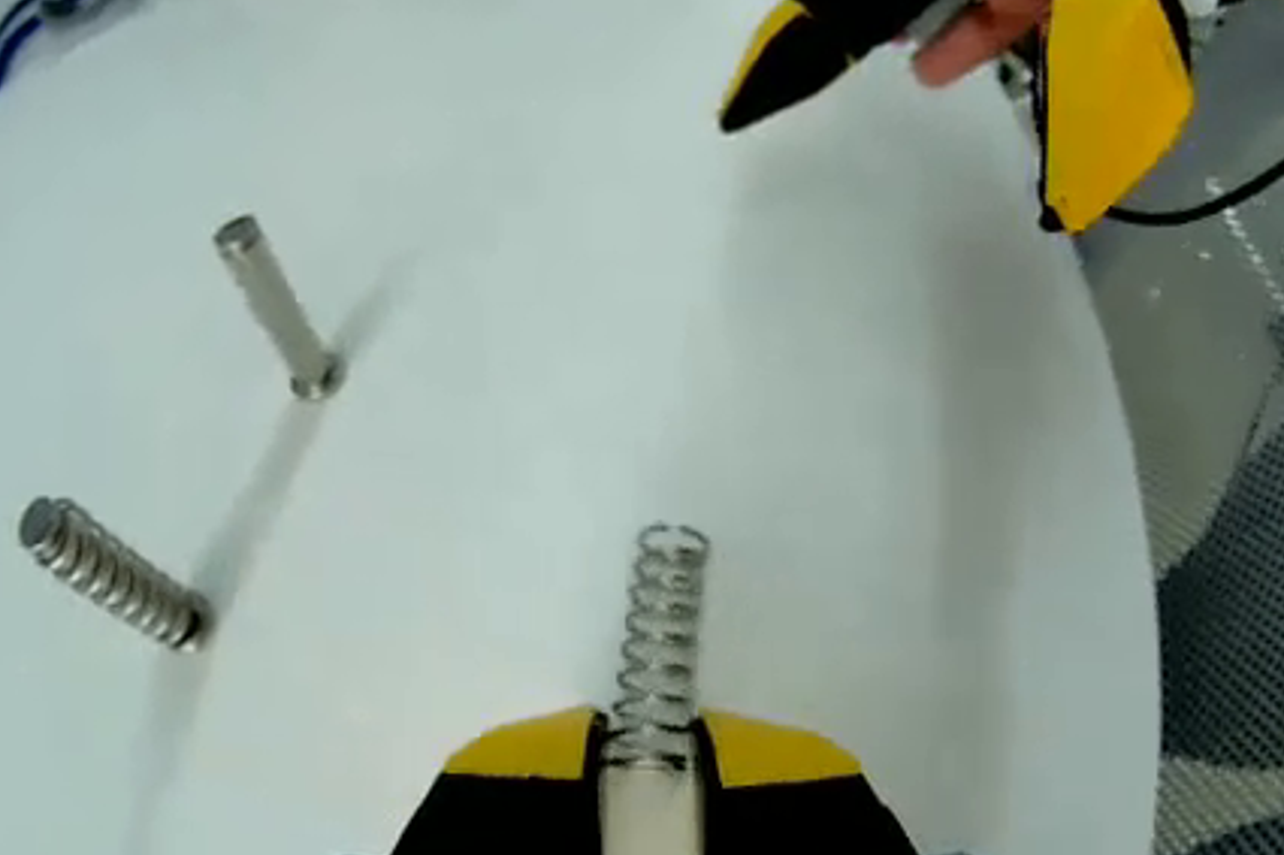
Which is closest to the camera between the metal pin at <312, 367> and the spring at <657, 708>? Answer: spring
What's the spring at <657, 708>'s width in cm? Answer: 1.5
